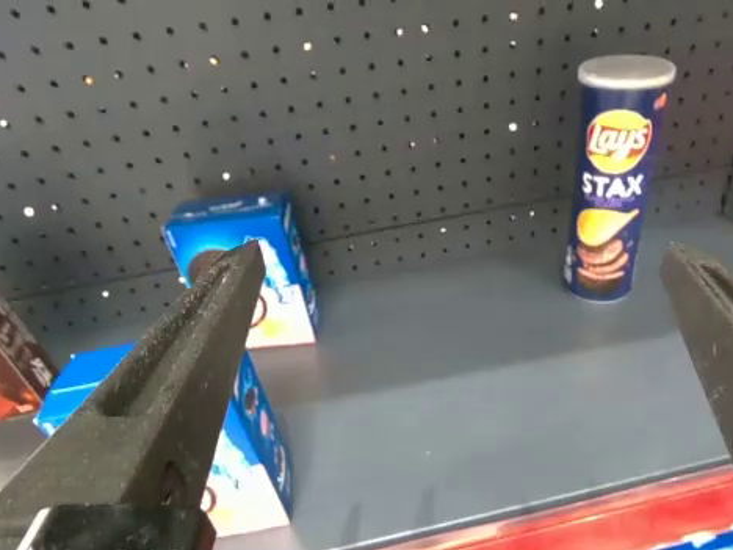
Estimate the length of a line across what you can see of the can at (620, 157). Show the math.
Real size ≈ 20.8 cm
Edge pixels: (610, 301), (628, 55)
Size in pixels = √((628 − 610)² + (301 − 55)²) = 247 px
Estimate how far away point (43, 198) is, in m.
0.45
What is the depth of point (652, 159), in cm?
40.3
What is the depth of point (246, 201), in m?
0.42
